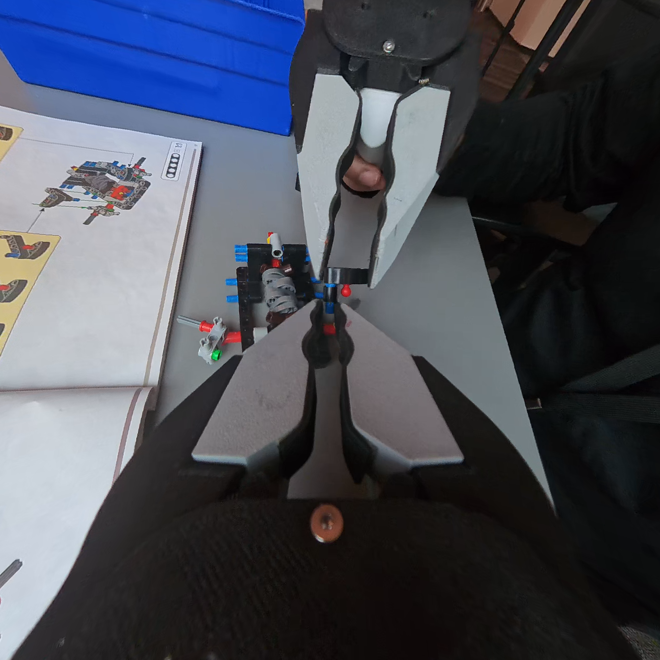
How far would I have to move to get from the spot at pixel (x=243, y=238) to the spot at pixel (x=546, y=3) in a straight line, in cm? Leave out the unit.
580.5
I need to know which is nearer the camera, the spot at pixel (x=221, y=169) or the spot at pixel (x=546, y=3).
spot at pixel (x=221, y=169)
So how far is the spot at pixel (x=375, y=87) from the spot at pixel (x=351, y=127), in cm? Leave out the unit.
3.8
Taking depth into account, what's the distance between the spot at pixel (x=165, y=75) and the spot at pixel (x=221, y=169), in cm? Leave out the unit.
10.8
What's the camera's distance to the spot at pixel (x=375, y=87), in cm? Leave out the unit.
15.3
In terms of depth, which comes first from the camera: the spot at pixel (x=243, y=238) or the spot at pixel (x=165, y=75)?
spot at pixel (x=243, y=238)
